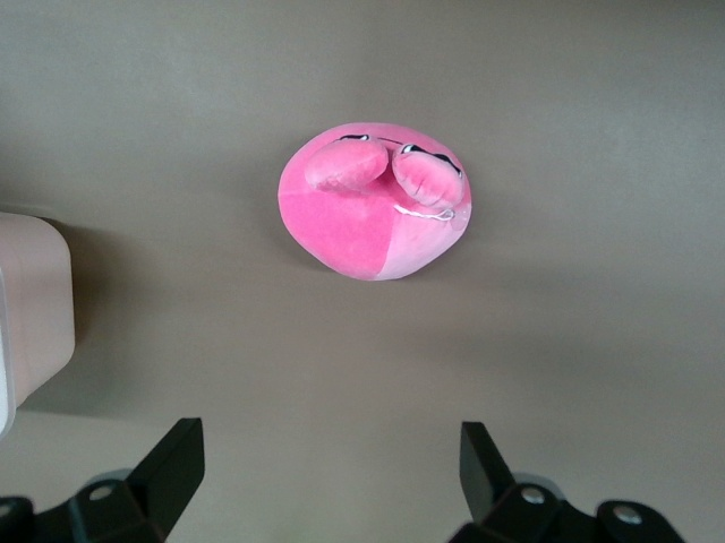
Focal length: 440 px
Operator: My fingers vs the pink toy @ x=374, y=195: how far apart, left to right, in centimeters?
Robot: Right by 2.0 cm.
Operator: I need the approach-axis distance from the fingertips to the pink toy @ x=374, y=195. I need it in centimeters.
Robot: Around 19.2 cm.
